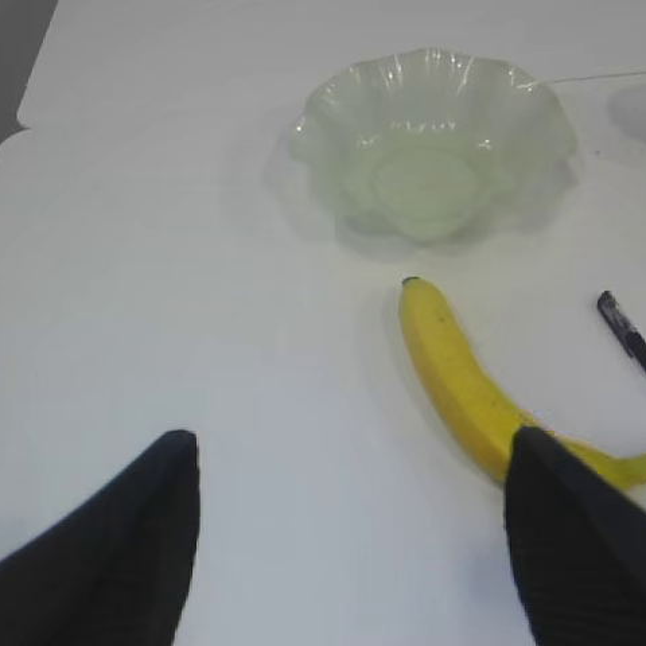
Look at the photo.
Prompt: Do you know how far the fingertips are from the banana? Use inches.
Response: 11.3

